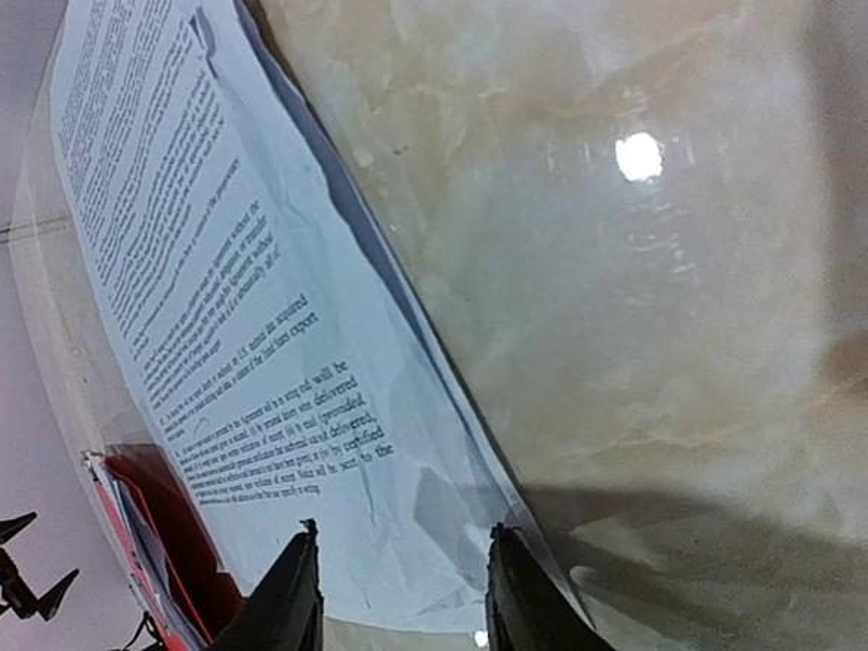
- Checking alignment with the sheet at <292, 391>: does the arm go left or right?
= left
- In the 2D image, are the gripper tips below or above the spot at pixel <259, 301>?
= Below
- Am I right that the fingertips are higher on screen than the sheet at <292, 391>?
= No
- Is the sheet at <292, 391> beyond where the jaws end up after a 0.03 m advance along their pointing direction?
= Yes
